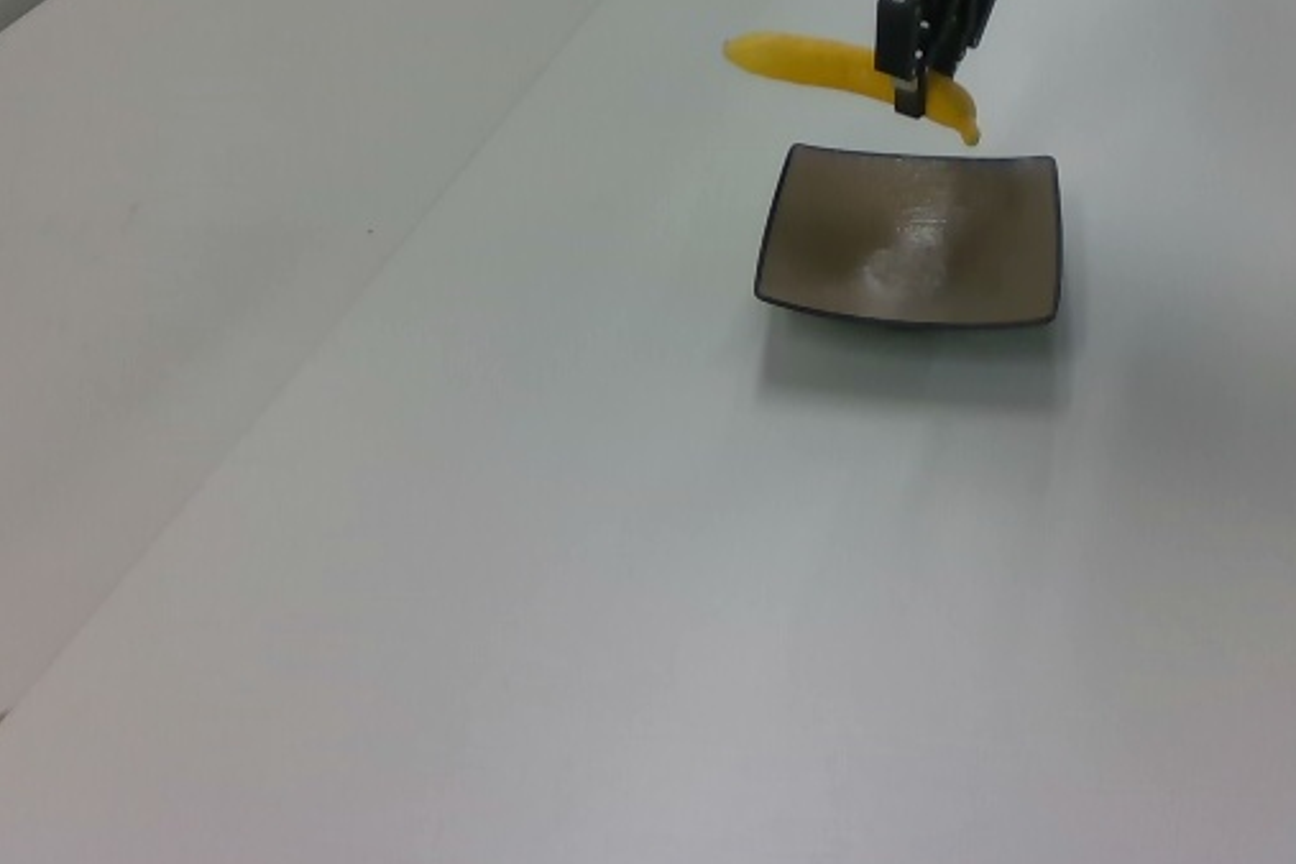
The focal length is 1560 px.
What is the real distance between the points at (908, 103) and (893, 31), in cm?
6.5
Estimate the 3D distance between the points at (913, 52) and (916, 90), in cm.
4.4
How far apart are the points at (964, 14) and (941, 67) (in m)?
0.048
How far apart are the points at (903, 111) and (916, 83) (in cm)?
2.4
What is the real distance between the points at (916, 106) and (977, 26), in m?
0.079
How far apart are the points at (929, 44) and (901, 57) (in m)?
0.022
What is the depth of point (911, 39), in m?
1.055
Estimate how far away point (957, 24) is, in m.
1.110
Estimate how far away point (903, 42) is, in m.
1.062
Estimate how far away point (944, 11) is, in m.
1.073
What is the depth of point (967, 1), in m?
1.095
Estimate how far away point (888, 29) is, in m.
1.063
